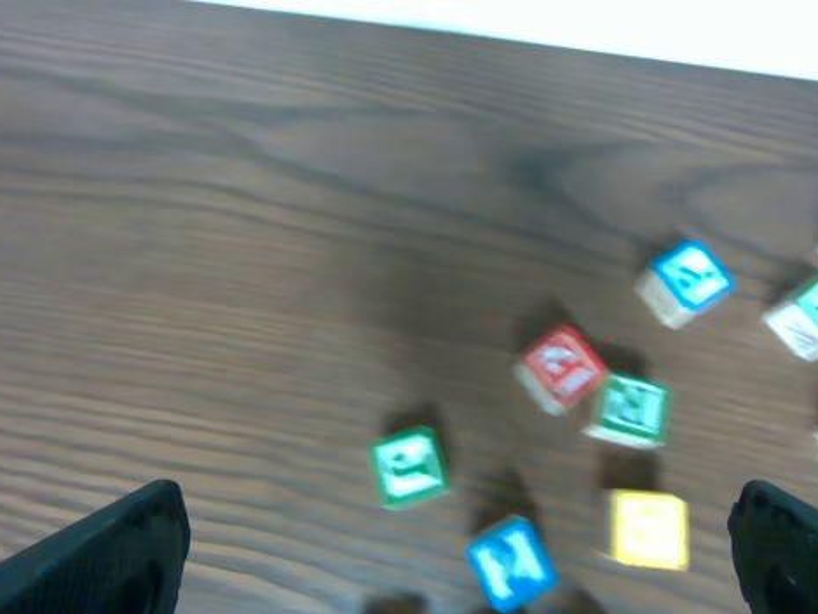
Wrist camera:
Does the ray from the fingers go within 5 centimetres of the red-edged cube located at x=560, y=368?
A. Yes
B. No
B
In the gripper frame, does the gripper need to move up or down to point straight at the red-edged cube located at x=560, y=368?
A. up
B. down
B
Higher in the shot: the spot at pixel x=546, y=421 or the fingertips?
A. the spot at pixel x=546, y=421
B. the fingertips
A
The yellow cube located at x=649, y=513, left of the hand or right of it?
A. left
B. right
B
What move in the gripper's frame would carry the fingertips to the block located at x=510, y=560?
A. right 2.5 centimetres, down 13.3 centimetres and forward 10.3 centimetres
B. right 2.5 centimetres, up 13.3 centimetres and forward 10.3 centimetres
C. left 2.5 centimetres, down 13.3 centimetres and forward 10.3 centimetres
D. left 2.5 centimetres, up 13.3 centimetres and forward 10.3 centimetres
A
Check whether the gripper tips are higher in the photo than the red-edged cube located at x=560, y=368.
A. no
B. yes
A
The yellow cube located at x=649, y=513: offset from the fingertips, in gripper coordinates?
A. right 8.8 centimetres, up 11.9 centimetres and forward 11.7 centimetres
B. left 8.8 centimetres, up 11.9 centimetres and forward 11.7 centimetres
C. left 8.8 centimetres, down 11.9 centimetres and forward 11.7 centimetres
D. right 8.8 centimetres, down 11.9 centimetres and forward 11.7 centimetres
D
